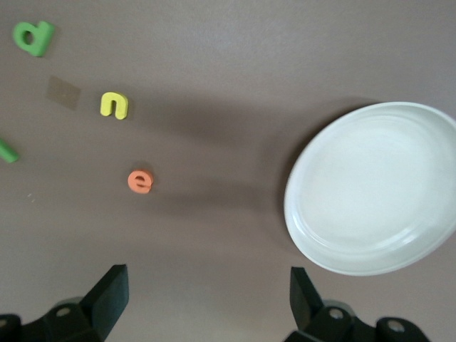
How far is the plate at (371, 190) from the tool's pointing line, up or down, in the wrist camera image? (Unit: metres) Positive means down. -0.023
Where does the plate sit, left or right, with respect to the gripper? right
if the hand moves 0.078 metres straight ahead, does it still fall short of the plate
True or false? True
